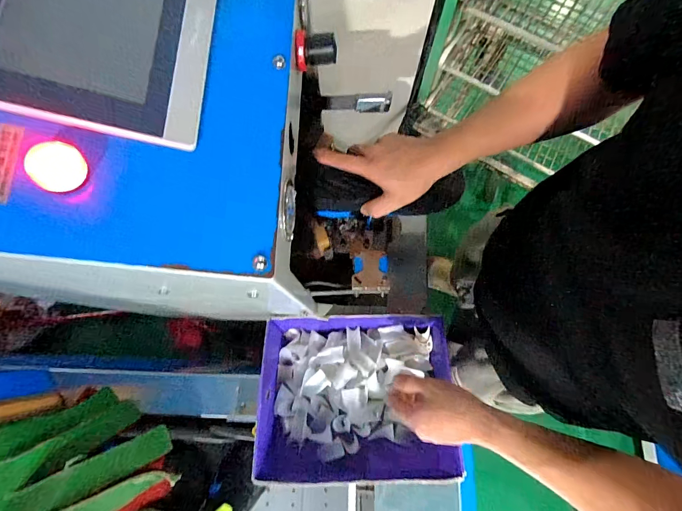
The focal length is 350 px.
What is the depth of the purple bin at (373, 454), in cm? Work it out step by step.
Edge pixels: (252, 460), (463, 460)
Actual size ≈ 37.9 cm
Size in the image = 463 − 252 = 211 px
Distance = focal length × actual size ÷ size in the image = 350 × 37.9 ÷ 211 = 62.9 cm
